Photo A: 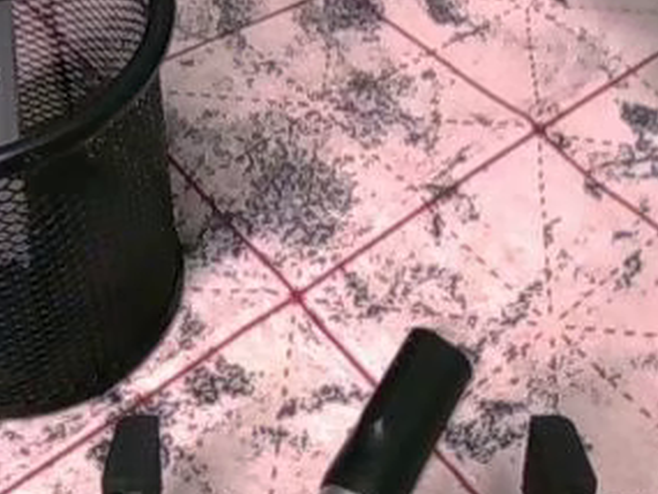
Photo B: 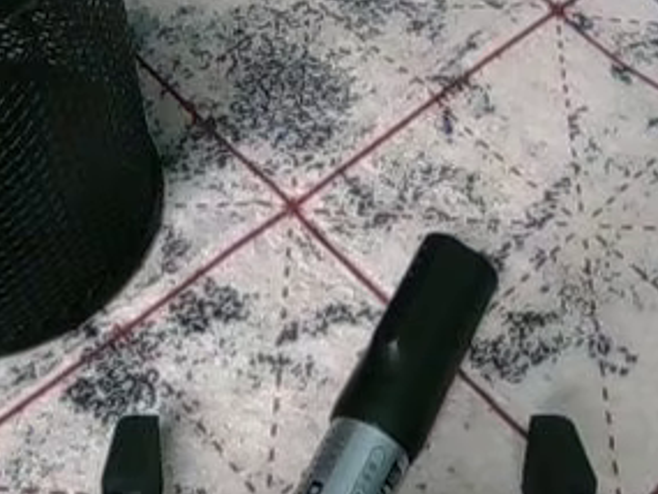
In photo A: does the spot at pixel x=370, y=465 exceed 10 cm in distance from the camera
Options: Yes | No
Yes
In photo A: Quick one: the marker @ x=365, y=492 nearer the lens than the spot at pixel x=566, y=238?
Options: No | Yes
Yes
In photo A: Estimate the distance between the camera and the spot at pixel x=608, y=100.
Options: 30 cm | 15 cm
30 cm
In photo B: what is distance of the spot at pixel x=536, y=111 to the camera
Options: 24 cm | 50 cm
24 cm
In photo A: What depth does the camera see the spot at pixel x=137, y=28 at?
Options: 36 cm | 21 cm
21 cm
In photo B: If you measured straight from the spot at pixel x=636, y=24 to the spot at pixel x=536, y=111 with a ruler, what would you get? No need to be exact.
5 cm
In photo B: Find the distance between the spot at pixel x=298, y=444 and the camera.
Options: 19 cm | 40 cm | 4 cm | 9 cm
19 cm
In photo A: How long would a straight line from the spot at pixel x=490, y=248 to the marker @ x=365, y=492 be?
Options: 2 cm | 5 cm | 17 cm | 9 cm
9 cm
